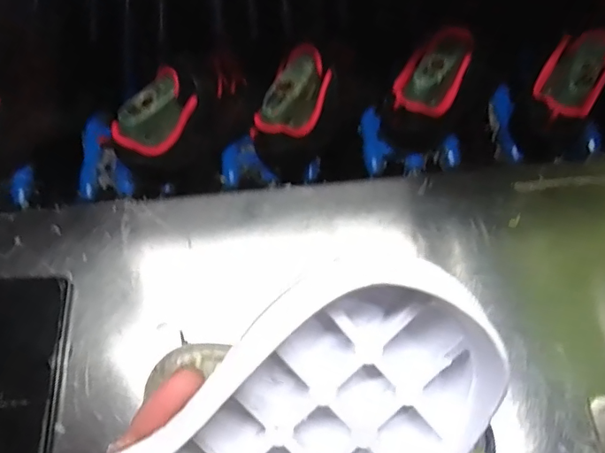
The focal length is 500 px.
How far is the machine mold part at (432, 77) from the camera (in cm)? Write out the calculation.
Endpoints: (450, 27), (415, 113)
True span ~ 8.3 cm
Apparent span = sqrt((450 - 415)**2 + (113 - 27)**2) = 93 px
Depth = focal length * true span / apparent span = 500 * 8.3 / 93 = 44.6 cm
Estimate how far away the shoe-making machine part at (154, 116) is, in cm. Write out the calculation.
Endpoints: (114, 141), (179, 77)
True span ~ 7.9 cm
Apparent span = sqrt((179 - 114)**2 + (141 - 77)**2) = 91 px
Depth = focal length * true span / apparent span = 500 * 7.9 / 91 = 43.4 cm
